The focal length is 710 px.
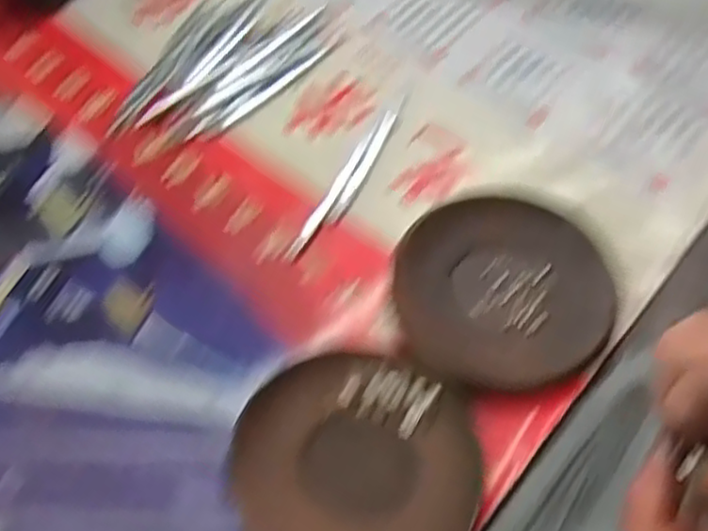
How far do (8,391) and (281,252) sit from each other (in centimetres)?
16.2

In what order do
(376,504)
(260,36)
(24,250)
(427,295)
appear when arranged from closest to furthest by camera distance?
(376,504), (427,295), (24,250), (260,36)

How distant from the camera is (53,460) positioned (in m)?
0.349

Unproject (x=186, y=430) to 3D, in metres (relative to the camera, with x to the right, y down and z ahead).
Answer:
(-0.084, 0.083, 0.354)

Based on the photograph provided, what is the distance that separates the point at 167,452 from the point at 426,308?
149 millimetres

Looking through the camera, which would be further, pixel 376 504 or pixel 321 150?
pixel 321 150

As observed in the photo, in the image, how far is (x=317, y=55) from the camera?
0.467 metres

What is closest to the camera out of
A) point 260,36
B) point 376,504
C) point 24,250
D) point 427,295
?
point 376,504

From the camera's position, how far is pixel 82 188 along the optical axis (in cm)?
43.4

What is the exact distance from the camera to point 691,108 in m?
0.436

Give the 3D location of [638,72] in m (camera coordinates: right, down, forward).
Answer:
(0.180, -0.123, 0.447)

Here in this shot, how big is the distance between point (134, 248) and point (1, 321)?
8.2 centimetres

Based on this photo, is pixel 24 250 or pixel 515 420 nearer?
pixel 515 420

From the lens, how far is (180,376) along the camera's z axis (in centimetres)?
36.9

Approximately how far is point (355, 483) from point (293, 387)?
0.190 feet

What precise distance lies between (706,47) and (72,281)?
0.417 metres

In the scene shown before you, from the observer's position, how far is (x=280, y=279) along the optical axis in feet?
1.289

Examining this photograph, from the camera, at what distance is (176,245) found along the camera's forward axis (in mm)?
407

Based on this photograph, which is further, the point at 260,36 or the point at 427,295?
the point at 260,36

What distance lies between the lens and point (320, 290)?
0.389 m

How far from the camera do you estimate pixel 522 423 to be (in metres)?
0.339

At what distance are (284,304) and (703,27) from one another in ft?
1.055

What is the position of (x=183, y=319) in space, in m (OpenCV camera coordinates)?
(-0.094, 0.030, 0.386)
